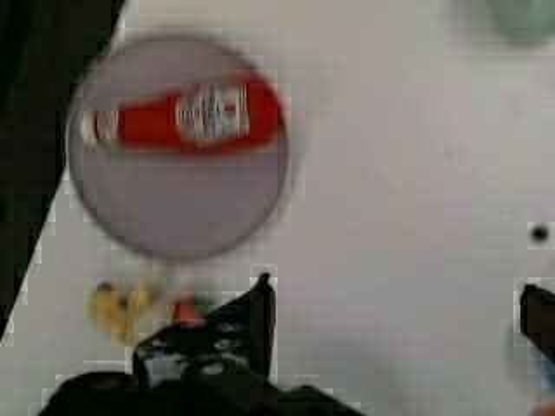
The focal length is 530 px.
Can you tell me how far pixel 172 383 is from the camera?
106 millimetres

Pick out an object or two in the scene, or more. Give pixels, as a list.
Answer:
- plate (177, 200)

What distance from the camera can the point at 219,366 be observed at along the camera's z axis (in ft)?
0.339

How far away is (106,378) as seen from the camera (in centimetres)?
9.9

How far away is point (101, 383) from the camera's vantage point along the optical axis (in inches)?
3.85

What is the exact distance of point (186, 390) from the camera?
102 mm
